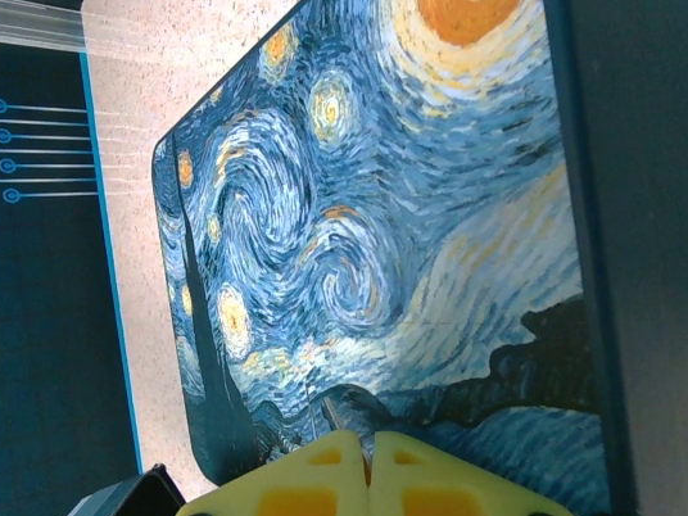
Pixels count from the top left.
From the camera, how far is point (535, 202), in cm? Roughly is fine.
7 centimetres
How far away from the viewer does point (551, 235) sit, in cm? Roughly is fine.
6 centimetres
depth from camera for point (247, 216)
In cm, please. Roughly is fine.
13 centimetres
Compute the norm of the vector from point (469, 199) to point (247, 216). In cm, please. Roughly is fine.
7 centimetres
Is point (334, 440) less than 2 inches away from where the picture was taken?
no
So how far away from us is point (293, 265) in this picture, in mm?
116 millimetres
